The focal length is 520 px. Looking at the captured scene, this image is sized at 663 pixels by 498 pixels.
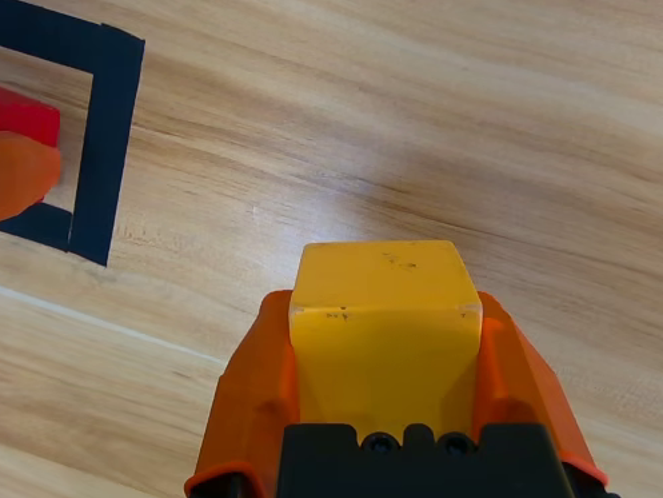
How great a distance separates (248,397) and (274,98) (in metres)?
0.15

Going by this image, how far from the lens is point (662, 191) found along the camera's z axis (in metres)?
0.20

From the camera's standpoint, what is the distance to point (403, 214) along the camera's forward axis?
0.22 metres

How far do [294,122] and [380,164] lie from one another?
0.132 ft

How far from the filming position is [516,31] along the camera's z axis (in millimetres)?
201

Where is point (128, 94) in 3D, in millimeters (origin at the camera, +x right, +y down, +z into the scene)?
(-86, -65, 230)

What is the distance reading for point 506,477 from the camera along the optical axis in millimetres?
73

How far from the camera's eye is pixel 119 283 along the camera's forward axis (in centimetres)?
25.1

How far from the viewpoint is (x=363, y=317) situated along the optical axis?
11.7 cm

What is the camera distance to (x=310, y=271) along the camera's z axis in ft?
0.44

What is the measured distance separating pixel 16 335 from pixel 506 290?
0.785ft

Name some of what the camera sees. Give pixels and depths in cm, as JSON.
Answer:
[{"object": "yellow cube", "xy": [383, 323], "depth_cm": 11.8}, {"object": "tape rectangle", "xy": [106, 151], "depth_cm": 23.7}]

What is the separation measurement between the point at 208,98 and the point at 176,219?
0.06 meters

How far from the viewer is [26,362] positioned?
10.60 inches

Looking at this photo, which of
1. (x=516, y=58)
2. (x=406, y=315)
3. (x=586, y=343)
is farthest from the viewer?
(x=586, y=343)

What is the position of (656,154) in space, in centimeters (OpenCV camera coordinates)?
(12.9, -3.8, 20.2)

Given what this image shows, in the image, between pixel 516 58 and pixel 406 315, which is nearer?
pixel 406 315

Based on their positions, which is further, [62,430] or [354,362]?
[62,430]
